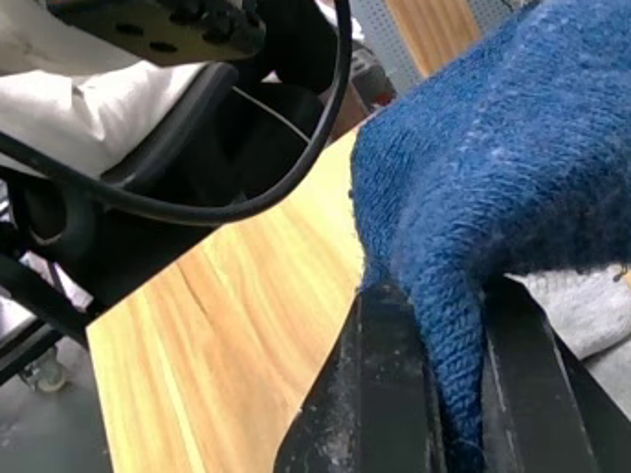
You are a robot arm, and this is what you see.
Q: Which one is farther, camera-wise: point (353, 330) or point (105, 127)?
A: point (105, 127)
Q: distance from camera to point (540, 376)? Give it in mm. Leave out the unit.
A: 67
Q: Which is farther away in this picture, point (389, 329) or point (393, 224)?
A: point (393, 224)
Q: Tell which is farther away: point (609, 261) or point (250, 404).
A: point (250, 404)
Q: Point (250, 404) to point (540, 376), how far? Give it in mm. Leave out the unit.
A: 392
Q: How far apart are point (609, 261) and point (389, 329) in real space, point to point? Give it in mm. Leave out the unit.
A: 29
